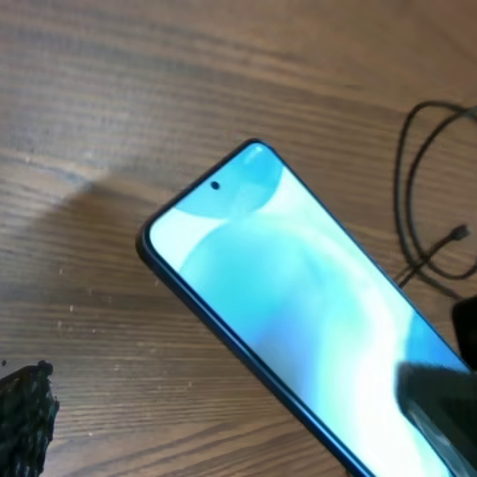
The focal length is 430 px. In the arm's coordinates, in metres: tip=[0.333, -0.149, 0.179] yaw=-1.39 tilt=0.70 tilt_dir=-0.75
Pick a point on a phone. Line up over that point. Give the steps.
Phone: at (244, 244)
Going straight down, the gripper lands at: (76, 277)
Offset right in the picture ≈ 0.028 m
Offset up in the picture ≈ 0.029 m
Picture right, in the arm's axes = (cos(yaw), sin(yaw)) = (cos(-1.39), sin(-1.39)) = (0.180, -0.984)
Picture up, in the arm's axes = (-sin(yaw), cos(yaw)) = (0.984, 0.180)
Move = offset right · picture right + offset up · picture up = 0.028 · (0.180, -0.984) + 0.029 · (0.984, 0.180) = (0.034, -0.022) m
Target = tip + move = (0.333, -0.149) + (0.034, -0.022) = (0.367, -0.171) m
Length of the move = √(0.034² + (-0.022)²) = 0.040 m
Lined up before moving (within 0.02 m)? 0.040 ≥ 0.02, so no
